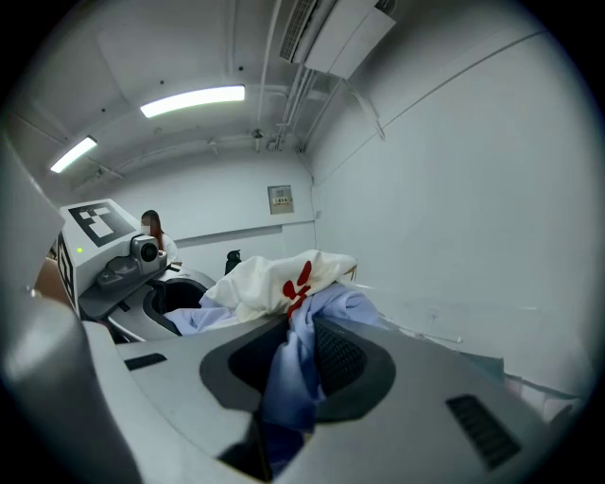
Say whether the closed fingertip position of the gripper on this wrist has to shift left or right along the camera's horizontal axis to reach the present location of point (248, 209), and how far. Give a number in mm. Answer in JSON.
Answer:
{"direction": "left", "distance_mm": 974}

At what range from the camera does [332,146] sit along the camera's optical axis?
1.89 meters

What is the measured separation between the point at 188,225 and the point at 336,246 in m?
2.63

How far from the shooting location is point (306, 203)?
2.77 metres

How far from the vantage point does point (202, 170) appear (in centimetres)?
216.8

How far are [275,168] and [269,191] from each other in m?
0.49

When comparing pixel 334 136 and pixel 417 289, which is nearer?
pixel 417 289

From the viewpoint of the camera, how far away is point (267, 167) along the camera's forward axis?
2.53m

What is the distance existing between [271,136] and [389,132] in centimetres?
202.0

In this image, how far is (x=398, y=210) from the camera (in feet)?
3.83

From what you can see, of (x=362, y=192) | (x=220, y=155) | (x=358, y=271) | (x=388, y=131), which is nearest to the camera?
(x=388, y=131)

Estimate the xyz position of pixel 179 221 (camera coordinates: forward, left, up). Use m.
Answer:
(2.098, 2.222, 0.431)

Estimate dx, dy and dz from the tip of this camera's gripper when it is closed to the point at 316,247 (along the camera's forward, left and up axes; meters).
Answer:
(2.784, -0.293, 0.017)

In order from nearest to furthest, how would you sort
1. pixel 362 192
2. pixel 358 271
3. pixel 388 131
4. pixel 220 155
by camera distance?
1. pixel 388 131
2. pixel 362 192
3. pixel 358 271
4. pixel 220 155

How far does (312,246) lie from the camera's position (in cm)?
285.3

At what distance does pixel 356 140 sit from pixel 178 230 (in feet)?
10.27

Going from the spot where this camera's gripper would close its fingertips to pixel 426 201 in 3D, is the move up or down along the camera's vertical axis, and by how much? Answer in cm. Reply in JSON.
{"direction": "up", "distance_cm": 39.6}

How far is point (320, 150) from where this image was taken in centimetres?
219.8

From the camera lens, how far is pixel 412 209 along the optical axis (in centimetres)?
102.5

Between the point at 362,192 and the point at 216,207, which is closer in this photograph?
the point at 362,192

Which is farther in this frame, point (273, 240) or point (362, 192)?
point (273, 240)

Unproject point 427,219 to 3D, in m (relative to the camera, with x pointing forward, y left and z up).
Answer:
(0.909, -0.994, 0.204)

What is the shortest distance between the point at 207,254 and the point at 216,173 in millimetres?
1514

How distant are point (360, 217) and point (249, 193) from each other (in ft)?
6.46

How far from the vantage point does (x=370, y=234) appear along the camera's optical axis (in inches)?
62.16

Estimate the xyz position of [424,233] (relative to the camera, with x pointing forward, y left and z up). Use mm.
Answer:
(953, -1000, 102)

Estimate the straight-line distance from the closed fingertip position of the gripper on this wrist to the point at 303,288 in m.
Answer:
0.02
